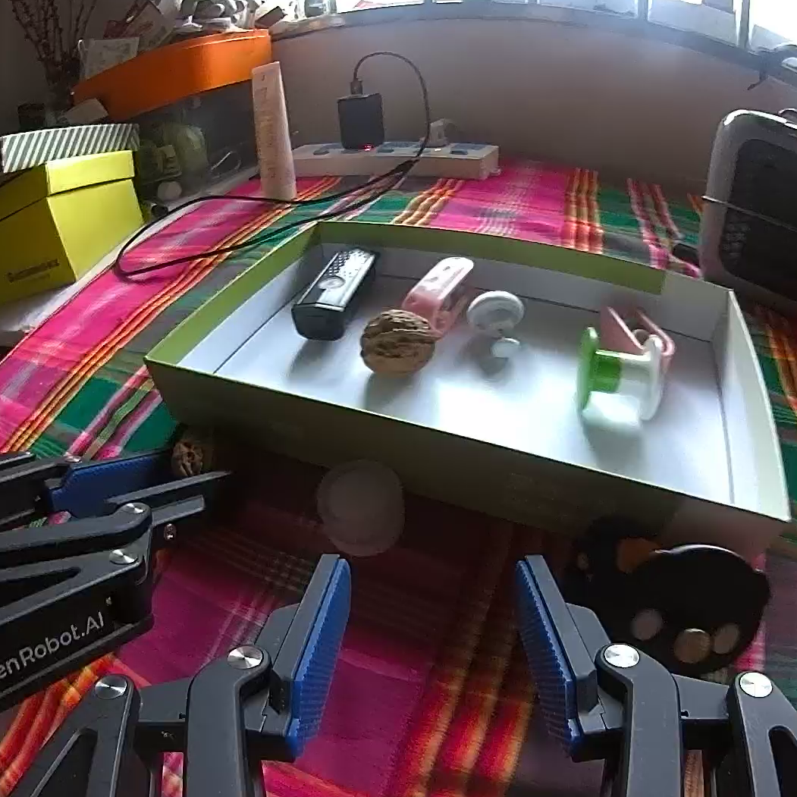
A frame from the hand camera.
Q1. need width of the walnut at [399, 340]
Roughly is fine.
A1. roughly 0.03 meters

